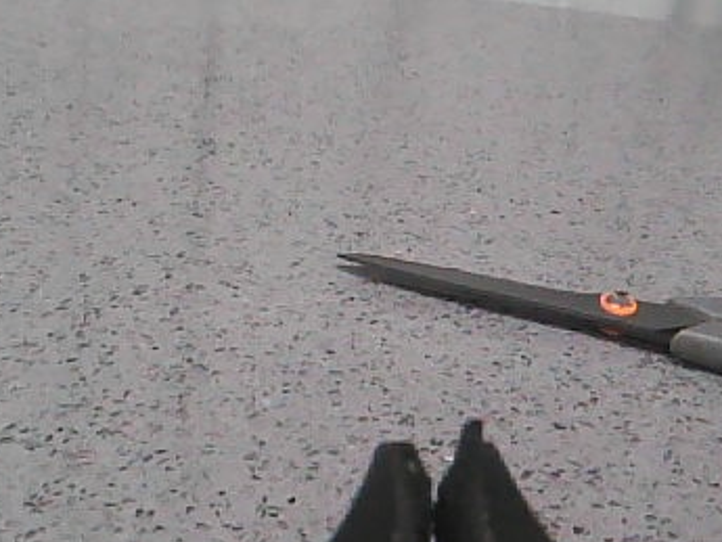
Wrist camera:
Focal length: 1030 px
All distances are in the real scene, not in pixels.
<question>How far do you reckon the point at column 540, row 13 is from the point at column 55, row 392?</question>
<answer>401 millimetres</answer>
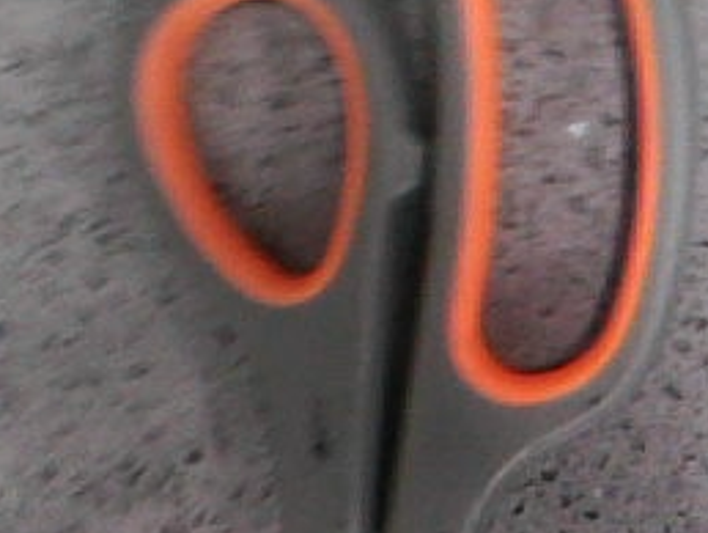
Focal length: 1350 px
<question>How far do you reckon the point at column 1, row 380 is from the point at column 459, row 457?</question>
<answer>72 millimetres</answer>
